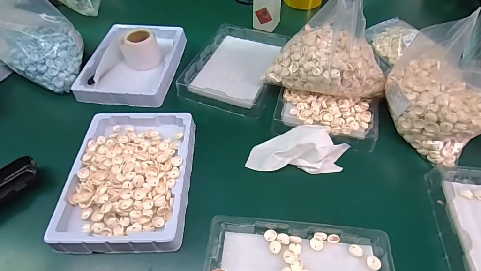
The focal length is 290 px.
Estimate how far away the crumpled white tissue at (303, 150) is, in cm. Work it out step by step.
Edge pixels: (253, 146), (344, 152)
Actual size ≈ 14.2 cm
Size in pixels = √((344 - 253)² + (152 - 146)²) = 91 px
Distance from the camera = focal length · actual size / size in pixels = 290 · 14.2 / 91 = 45.3 cm
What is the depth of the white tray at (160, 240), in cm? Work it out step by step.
Edge pixels: (46, 229), (184, 228)
Actual size ≈ 20.7 cm
Size in pixels = √((184 - 46)² + (229 - 228)²) = 138 px
Distance from the camera = focal length · actual size / size in pixels = 290 · 20.7 / 138 = 43.5 cm
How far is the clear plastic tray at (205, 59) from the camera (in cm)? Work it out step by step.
Edge pixels: (177, 77), (265, 106)
Actual size ≈ 18.9 cm
Size in pixels = √((265 - 177)² + (106 - 77)²) = 93 px
Distance from the camera = focal length · actual size / size in pixels = 290 · 18.9 / 93 = 58.9 cm
